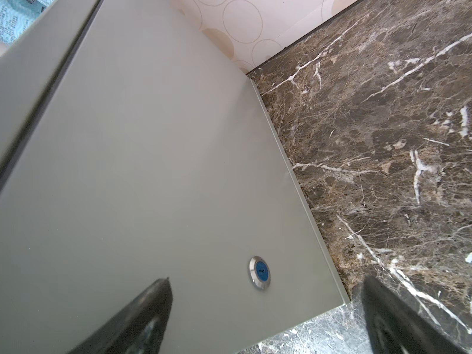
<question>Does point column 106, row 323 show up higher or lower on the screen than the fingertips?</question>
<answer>In the picture, point column 106, row 323 appears lower than the fingertips.</answer>
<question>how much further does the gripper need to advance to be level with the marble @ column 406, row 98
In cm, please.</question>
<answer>25.1 centimetres or so.</answer>
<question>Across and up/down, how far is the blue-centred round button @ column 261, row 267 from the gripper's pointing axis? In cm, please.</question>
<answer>Move 0.2 centimetres left and 5.8 centimetres down.</answer>
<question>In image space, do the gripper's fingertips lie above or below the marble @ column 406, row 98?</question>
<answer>The gripper's fingertips appear below the marble @ column 406, row 98 in the image.</answer>
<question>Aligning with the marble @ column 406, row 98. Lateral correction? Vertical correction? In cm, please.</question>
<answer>Just 21.6 centimetres right and 5.0 centimetres up.</answer>
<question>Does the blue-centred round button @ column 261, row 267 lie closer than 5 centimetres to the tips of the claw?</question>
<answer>nope</answer>
